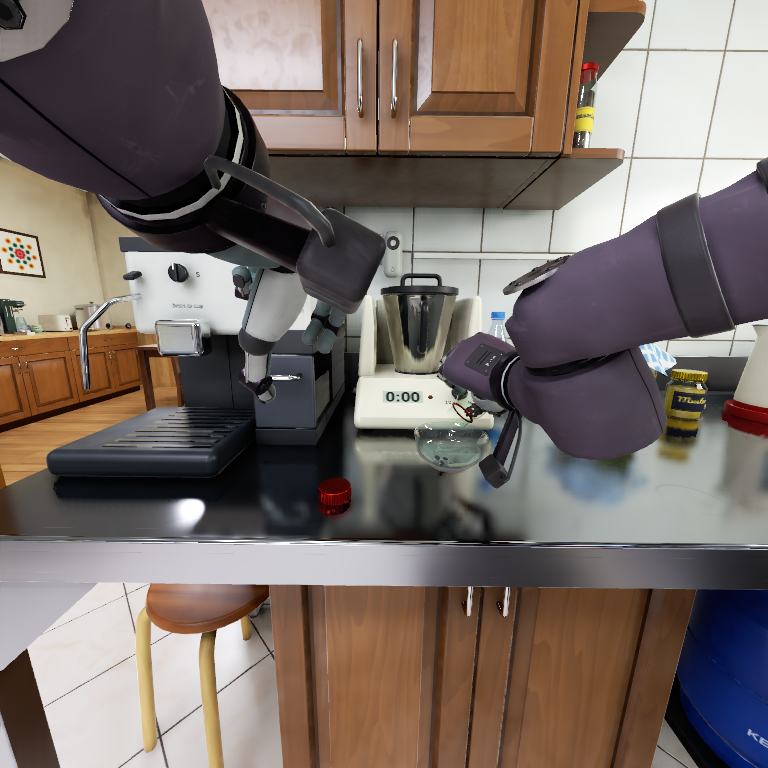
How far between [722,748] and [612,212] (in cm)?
134.8

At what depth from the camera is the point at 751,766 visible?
0.698m

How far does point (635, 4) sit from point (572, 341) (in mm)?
812

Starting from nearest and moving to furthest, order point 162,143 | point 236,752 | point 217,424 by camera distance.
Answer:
point 162,143
point 217,424
point 236,752

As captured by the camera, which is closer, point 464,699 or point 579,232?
point 464,699

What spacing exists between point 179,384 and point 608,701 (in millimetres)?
3193

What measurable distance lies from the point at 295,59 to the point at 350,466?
0.722 meters

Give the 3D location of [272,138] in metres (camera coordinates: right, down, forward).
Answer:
(-0.209, -0.460, 0.600)

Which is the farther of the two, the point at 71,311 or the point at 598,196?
the point at 71,311

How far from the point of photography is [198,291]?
0.504m

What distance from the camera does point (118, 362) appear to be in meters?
4.114

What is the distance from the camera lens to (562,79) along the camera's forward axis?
57.8 cm

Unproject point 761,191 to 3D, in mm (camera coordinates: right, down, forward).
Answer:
(155, -79, 131)

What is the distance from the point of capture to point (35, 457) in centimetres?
243.0

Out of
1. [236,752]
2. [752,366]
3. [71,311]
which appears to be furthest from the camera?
[71,311]

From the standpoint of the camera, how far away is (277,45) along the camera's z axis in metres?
0.570

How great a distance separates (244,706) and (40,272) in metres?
5.054

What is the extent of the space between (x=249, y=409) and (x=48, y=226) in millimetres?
5269

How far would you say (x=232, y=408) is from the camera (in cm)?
63.0

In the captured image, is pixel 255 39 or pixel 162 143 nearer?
pixel 162 143

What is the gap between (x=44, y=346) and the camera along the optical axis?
3216 millimetres

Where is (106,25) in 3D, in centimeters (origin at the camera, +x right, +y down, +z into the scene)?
(-5.4, -7.0, 6.2)

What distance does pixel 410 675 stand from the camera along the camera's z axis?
590 millimetres
